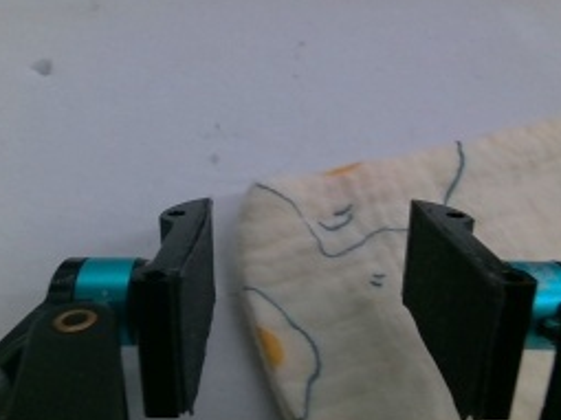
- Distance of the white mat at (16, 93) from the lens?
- 13.3 centimetres
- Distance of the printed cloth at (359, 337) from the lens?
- 11.3 centimetres
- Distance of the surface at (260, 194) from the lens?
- 13.0 centimetres
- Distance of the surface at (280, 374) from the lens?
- 10.4 centimetres
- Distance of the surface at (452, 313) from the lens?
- 8.1 centimetres
